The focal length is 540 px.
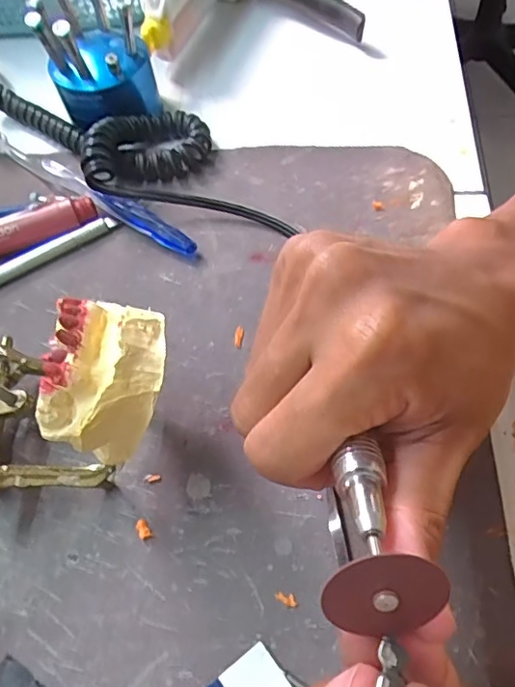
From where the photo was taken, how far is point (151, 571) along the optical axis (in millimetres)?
208

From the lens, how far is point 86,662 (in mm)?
193

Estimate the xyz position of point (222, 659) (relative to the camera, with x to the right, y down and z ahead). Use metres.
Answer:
(-0.013, 0.115, 0.189)

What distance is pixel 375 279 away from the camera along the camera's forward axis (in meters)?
0.14

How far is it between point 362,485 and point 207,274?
0.590ft

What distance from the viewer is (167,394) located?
0.822 ft

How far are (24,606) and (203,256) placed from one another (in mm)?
182

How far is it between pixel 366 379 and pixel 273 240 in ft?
0.58

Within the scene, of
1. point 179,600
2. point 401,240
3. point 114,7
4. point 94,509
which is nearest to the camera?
point 179,600

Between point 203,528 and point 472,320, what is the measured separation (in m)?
0.13

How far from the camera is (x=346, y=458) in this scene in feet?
0.45

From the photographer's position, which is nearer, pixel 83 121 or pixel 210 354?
pixel 210 354

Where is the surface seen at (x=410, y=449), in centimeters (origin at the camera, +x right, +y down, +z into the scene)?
(4.3, 3.0, 14.9)

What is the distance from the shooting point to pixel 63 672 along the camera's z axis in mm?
192

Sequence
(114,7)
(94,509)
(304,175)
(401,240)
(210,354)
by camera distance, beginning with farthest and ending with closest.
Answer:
(114,7) > (304,175) > (401,240) > (210,354) > (94,509)

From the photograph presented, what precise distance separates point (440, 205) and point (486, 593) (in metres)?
0.20

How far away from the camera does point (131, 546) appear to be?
215 mm

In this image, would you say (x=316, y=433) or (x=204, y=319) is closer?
(x=316, y=433)

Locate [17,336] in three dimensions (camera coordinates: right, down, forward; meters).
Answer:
(-0.119, -0.003, 0.279)

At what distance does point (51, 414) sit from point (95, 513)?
70 mm

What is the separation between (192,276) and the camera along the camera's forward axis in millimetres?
288

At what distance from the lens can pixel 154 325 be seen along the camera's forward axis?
188 millimetres

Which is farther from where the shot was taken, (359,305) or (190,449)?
(190,449)
